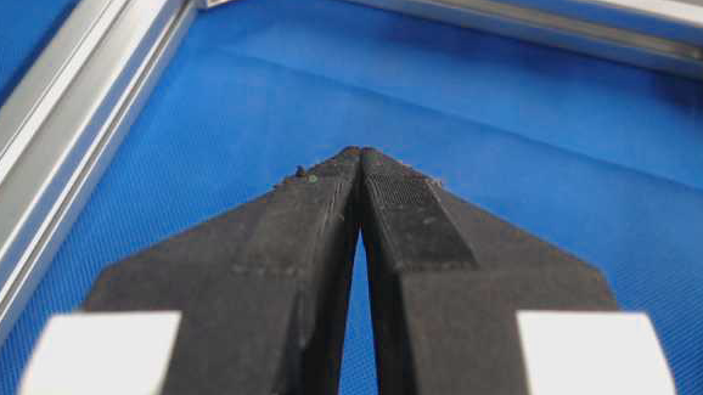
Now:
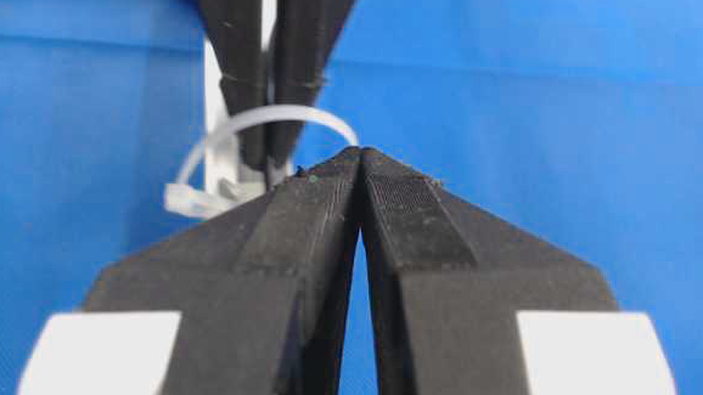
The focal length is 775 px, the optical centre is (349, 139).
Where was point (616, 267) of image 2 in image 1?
out of view
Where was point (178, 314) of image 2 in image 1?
on the gripper
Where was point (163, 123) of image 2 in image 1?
out of view
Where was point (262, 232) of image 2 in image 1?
on the gripper
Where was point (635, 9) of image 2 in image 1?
out of view
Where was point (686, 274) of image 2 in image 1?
out of view
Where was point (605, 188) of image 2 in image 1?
out of view
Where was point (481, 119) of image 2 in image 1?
out of view
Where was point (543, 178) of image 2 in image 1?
out of view
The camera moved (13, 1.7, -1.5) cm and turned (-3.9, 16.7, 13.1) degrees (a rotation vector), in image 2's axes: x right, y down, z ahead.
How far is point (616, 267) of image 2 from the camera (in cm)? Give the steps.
Match in image 1: out of view, so can't triangulate
Depth ≈ 29.2 cm
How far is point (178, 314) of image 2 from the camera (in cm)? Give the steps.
Match in image 1: it moves with the camera, so can't triangulate
Depth ≈ 7.0 cm
